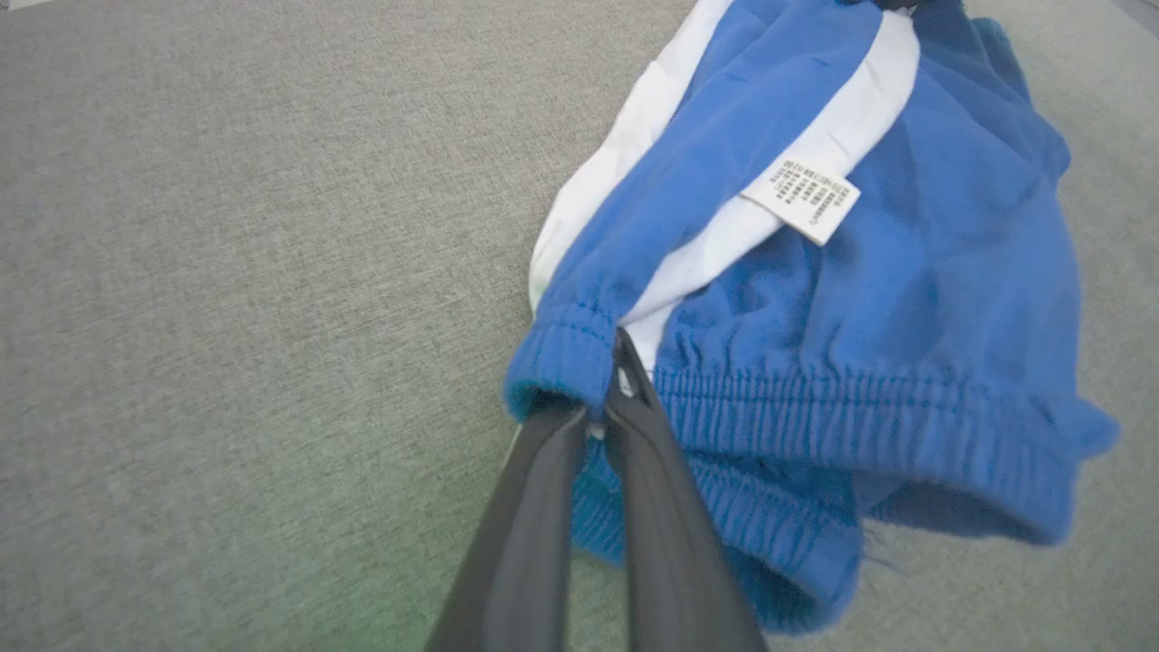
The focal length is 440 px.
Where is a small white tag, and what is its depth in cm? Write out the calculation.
Position in the image: (810, 197)
Opposite edges: (766, 170), (842, 219)
Size in the image = √((842 − 766)² + (219 − 170)²) = 90 px
True size ≈ 2.6 cm
Distance = focal length × true size ÷ size in the image = 440 × 2.6 ÷ 90 = 12.7 cm
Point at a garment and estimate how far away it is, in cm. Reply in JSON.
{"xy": [774, 349], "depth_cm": 10.8}
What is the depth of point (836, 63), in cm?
16.0
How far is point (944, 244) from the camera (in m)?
0.129
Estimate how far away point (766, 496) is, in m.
0.096
